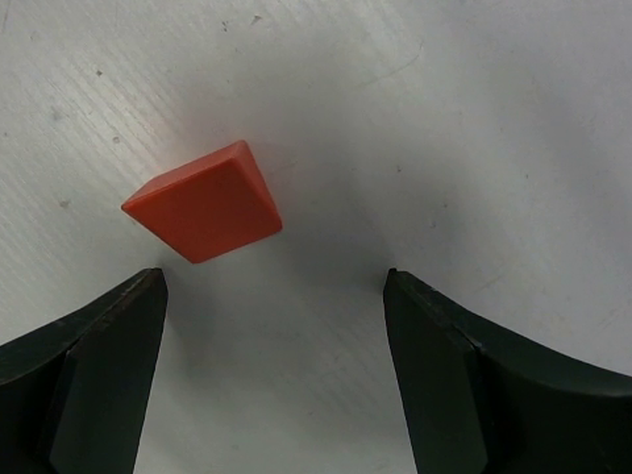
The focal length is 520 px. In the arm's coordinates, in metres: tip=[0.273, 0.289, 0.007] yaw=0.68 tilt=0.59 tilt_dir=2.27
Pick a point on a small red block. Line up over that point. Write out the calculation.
Small red block: at (211, 207)
Where the gripper would land: (272, 277)
Gap right in the picture ≈ -0.014 m
Gap up in the picture ≈ 0.026 m
Picture right, in the arm's axes = (cos(yaw), sin(yaw)) = (cos(0.68), sin(0.68)) = (0.778, 0.629)
Picture up, in the arm's axes = (-sin(yaw), cos(yaw)) = (-0.629, 0.778)
Move = gap right * picture right + gap up * picture up = -0.014 * (0.778, 0.629) + 0.026 * (-0.629, 0.778) = (-0.027, 0.011) m
Goal = tip + move = (0.273, 0.289) + (-0.027, 0.011) = (0.246, 0.300) m
Distance to move = sqrt((-0.027)^2 + 0.011^2) = 0.029 m
Already lined up (within 0.02 m)? 0.029 >= 0.02, so no
